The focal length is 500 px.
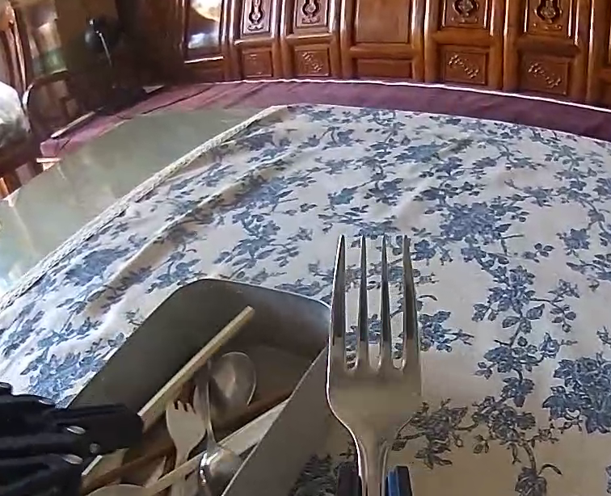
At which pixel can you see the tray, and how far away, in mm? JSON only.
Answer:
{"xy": [263, 479], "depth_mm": 210}

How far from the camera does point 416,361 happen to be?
0.14 m

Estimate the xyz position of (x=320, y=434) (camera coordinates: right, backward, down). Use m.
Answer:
(0.007, -0.259, 0.101)

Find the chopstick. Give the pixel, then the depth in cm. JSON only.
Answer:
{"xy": [193, 365], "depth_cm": 29.6}

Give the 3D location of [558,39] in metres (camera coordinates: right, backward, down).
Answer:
(0.604, -1.074, -0.568)

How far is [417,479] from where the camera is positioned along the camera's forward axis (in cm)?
23.2

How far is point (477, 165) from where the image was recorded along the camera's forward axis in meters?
0.54

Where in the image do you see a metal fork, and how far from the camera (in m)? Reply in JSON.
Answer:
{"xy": [375, 397], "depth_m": 0.132}

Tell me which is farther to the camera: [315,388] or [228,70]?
[228,70]

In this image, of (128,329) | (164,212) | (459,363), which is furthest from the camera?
(164,212)

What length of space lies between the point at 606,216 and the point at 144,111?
144.3cm

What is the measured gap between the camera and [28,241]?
0.59 m

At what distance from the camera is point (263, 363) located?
31.8 centimetres

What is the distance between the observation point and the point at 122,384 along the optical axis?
0.28 metres

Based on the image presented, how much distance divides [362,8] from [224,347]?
1.31 m

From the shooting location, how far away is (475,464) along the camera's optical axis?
23.1 centimetres

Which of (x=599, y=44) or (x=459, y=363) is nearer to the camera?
(x=459, y=363)

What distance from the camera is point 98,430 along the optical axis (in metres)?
0.20

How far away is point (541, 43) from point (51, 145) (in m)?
1.50

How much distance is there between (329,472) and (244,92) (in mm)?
1397
